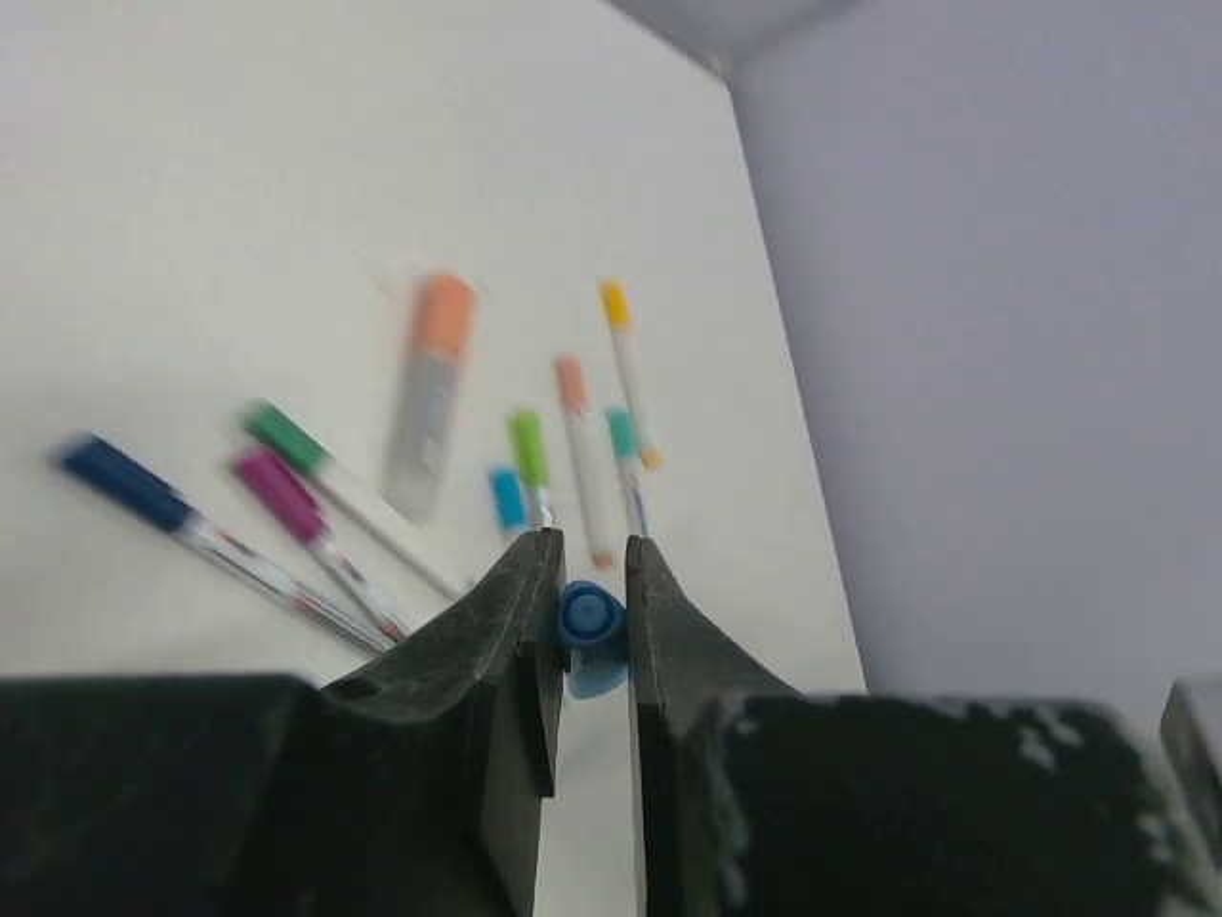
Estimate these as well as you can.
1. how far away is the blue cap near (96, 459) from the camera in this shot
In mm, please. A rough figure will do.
It's about 219 mm away.
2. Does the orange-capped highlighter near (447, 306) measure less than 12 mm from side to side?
no
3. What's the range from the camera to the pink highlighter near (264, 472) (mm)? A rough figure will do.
About 262 mm from the camera.
